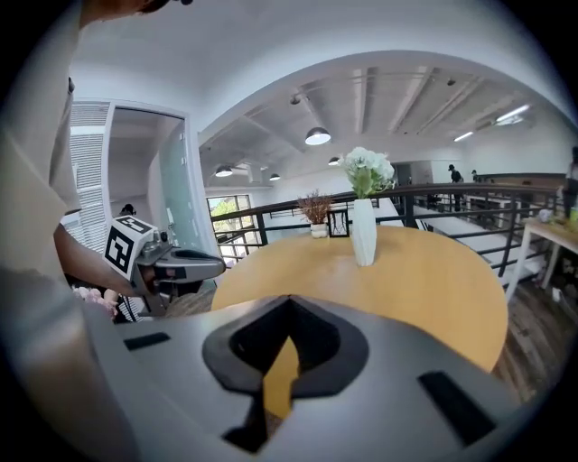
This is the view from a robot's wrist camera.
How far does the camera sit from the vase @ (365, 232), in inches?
14.0
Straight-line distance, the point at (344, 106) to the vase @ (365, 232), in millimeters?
4471
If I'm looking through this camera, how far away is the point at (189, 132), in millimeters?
1098
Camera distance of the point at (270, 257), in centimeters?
56.8
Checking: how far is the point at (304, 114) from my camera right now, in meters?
2.972
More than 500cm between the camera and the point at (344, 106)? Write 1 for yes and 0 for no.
0
